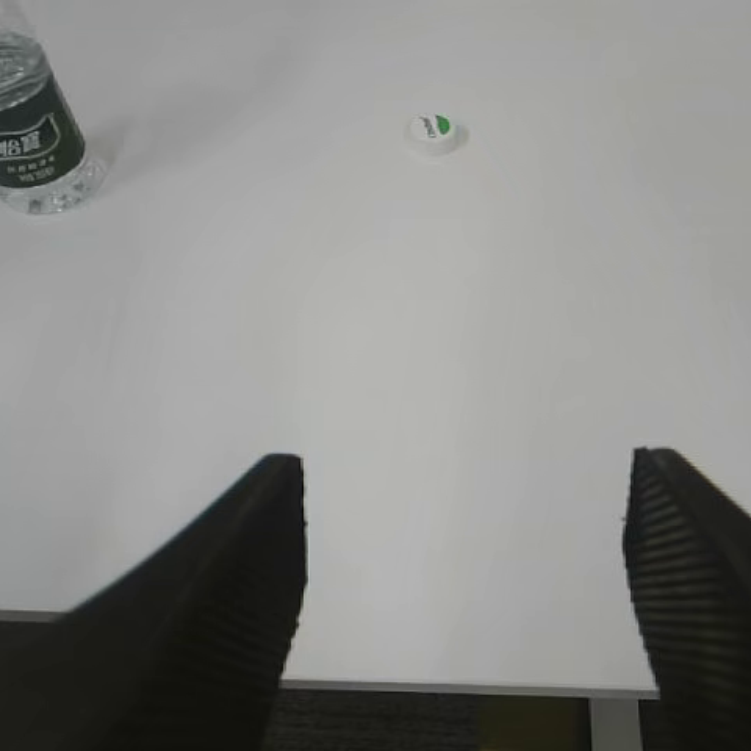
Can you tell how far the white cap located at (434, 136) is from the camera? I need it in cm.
54.1 centimeters

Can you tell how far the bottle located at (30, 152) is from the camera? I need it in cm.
41.3 centimeters

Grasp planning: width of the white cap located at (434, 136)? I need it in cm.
3.6 centimeters

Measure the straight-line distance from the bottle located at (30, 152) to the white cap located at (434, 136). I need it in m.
0.248 meters

